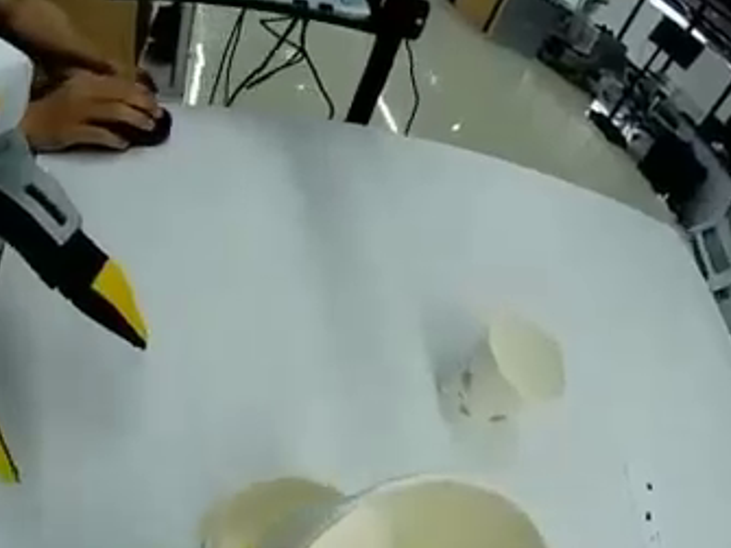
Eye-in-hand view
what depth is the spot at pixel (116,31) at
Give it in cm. Looks like 136.4 centimetres.
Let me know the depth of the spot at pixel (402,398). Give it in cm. 34.4 centimetres or so.
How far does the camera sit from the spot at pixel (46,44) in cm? Somewhere near 65.6 centimetres.
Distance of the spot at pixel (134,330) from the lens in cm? The spot at pixel (134,330) sits about 21.6 centimetres away.
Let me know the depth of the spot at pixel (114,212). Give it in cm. It's 34.4 centimetres away.
